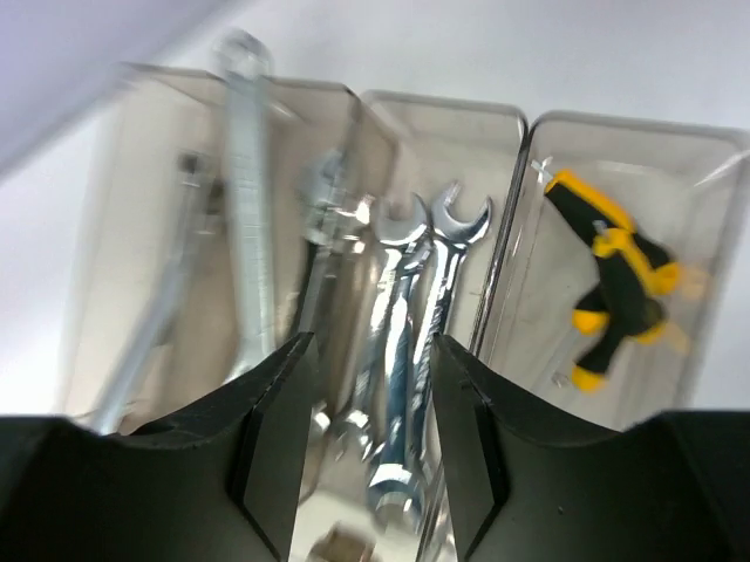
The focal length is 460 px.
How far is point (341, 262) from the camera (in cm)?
26.7
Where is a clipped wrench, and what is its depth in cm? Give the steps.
Pixel: (394, 486)
Edges: (395, 523), (401, 237)
Size in the image = √((401 − 395)² + (523 − 237)²) = 286 px
True size ≈ 16.5 cm
Depth = focal length × true size / size in the image = 460 × 16.5 / 286 = 26.5 cm
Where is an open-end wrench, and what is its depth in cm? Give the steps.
Pixel: (400, 237)
Edges: (346, 442), (401, 220)
Size in the image = √((401 − 346)² + (442 − 220)²) = 229 px
True size ≈ 13.5 cm
Depth = focal length × true size / size in the image = 460 × 13.5 / 229 = 27.1 cm
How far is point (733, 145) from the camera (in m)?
0.211
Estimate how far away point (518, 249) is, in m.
0.244
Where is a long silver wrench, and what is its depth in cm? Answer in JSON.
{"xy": [243, 55], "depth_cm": 22.6}
